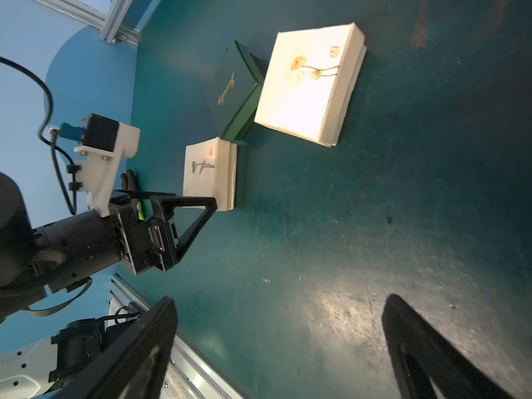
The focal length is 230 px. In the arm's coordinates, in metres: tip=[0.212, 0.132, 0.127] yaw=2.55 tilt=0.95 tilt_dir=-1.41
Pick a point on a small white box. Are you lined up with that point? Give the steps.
Small white box: pixel (316, 59)
Spot straight below the gripper: (380, 276)
Error right in the image ≈ -0.025 m
Error up in the image ≈ 0.164 m
Image right, in the arm's axes = (cos(yaw), sin(yaw)) = (cos(2.55), sin(2.55)) = (-0.830, 0.558)
Image up, in the arm's axes = (-sin(yaw), cos(yaw)) = (-0.558, -0.830)
Move = error right × image right + error up × image up = -0.025 × (-0.830, 0.558) + 0.164 × (-0.558, -0.830) = (-0.071, -0.150) m
Target = tip + move = (0.212, 0.132) + (-0.071, -0.150) = (0.141, -0.018) m
Length of the move = √((-0.071)² + (-0.150)²) = 0.166 m
Lined up (within 0.02 m)? 0.166 ≥ 0.02, so no
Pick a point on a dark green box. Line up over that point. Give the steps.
Dark green box: pixel (236, 85)
Spot straight below the gripper: (380, 276)
Error right in the image ≈ -0.138 m
Error up in the image ≈ 0.191 m
Image right, in the arm's axes = (cos(yaw), sin(yaw)) = (cos(2.55), sin(2.55)) = (-0.830, 0.558)
Image up, in the arm's axes = (-sin(yaw), cos(yaw)) = (-0.558, -0.830)
Move = error right × image right + error up × image up = -0.138 × (-0.830, 0.558) + 0.191 × (-0.558, -0.830) = (0.008, -0.236) m
Target = tip + move = (0.212, 0.132) + (0.008, -0.236) = (0.220, -0.104) m
Length of the move = √(0.008² + (-0.236)²) = 0.236 m
Lined up to begin with (within 0.02 m)? 0.236 ≥ 0.02, so no
